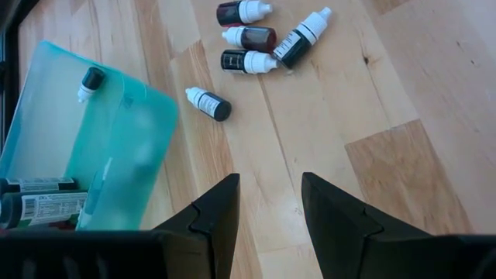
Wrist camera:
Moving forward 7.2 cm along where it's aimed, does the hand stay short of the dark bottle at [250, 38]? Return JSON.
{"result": true}

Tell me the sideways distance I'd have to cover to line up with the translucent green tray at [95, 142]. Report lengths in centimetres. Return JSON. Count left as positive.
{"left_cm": 20.6}

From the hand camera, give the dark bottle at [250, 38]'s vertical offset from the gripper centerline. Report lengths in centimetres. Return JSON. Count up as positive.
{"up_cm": 6.5}

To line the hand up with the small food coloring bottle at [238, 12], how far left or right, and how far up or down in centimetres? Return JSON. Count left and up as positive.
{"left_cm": 2.0, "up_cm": 8.5}

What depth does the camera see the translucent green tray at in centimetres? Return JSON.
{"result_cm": 31.6}

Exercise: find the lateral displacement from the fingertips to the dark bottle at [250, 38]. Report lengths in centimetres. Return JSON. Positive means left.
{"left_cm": 1.0}

